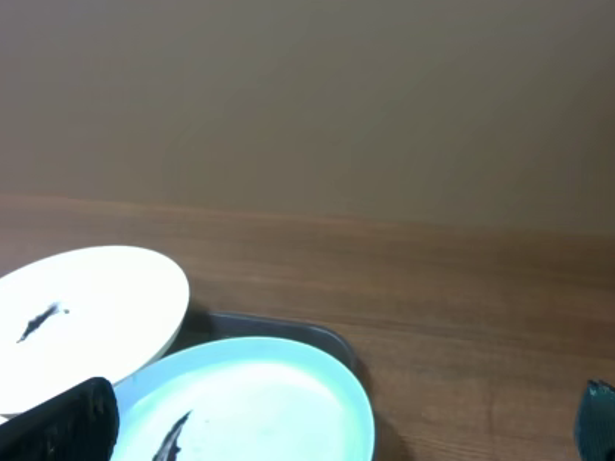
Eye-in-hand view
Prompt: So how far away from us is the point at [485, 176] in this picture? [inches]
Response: 22.2 inches

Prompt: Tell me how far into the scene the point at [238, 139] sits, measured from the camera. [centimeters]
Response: 61.7 centimeters

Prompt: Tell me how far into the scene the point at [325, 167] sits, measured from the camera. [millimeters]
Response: 608 millimeters

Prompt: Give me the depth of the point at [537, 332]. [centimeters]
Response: 40.4 centimeters

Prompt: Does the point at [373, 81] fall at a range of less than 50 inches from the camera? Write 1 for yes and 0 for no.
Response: 1

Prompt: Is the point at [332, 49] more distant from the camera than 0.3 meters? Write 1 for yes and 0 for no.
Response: 1

